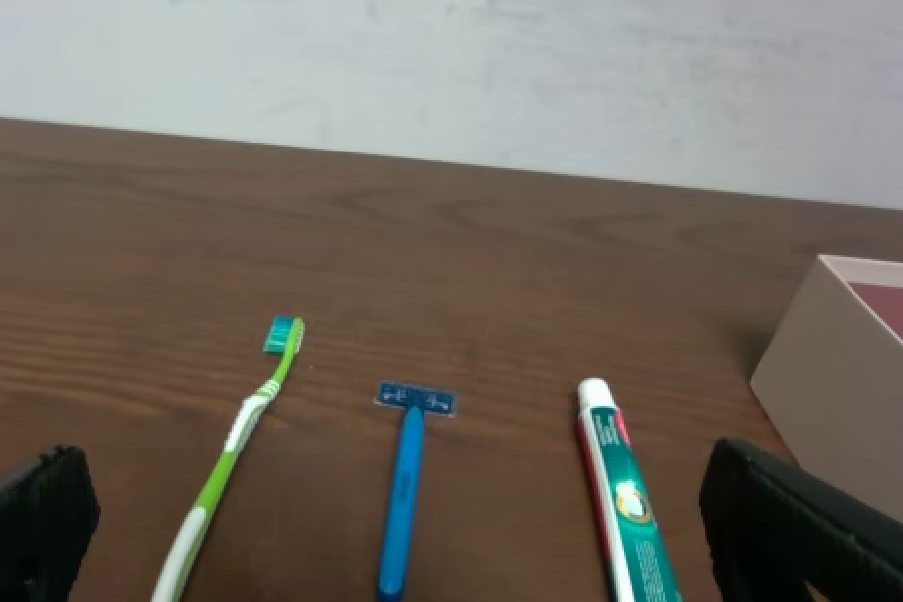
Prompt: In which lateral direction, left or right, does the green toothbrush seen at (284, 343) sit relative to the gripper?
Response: left

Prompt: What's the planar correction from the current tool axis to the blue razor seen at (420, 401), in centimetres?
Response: It's 1.9 centimetres right and 14.5 centimetres down in the gripper's frame.

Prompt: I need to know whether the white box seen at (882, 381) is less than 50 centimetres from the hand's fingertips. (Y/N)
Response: Y

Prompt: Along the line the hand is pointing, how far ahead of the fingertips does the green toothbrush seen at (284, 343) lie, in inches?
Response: Roughly 9.0 inches.

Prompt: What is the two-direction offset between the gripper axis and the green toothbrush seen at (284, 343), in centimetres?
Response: Shift 5.6 centimetres left and 13.4 centimetres down.

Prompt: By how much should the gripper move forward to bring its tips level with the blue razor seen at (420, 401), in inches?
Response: That'd be 7.6 inches.

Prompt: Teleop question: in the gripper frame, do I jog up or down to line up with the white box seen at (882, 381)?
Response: To aim directly at the white box seen at (882, 381), the end effector must shift, in its own frame, down.

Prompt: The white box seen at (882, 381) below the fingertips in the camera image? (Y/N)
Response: N.

